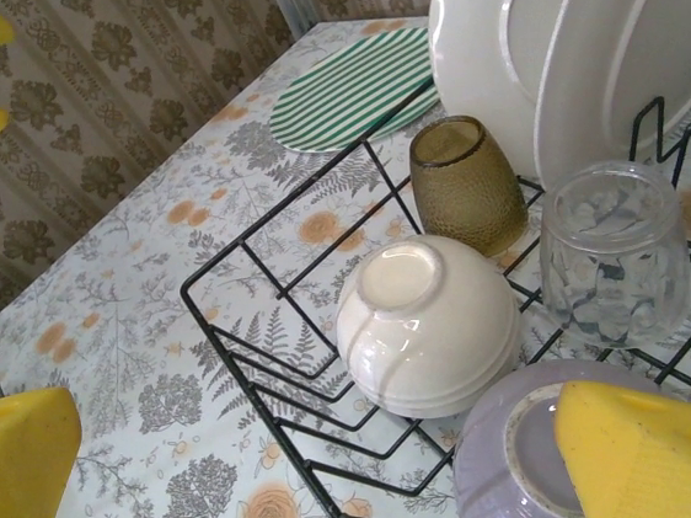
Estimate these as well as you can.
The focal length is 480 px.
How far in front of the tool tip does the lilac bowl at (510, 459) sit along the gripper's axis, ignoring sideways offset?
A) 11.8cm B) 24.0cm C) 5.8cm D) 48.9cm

C

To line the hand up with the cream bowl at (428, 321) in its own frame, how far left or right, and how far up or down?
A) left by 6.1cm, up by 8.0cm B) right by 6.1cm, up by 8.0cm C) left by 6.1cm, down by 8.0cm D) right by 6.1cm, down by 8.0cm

D

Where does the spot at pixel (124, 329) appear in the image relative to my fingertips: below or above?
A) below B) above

B

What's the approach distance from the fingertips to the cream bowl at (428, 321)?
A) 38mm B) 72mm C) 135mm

C

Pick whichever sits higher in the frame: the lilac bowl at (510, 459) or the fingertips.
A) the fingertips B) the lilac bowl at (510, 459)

A

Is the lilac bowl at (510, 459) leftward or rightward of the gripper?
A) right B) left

A

